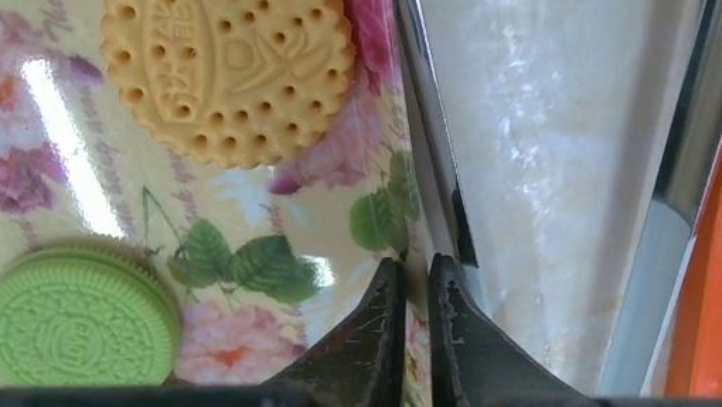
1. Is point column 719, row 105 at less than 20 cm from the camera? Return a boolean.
true
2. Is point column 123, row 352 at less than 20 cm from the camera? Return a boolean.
true
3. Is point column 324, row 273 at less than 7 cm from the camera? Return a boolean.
false
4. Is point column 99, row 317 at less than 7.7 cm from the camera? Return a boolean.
false
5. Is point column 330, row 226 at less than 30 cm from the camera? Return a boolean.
true
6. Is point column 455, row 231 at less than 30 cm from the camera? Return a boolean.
true
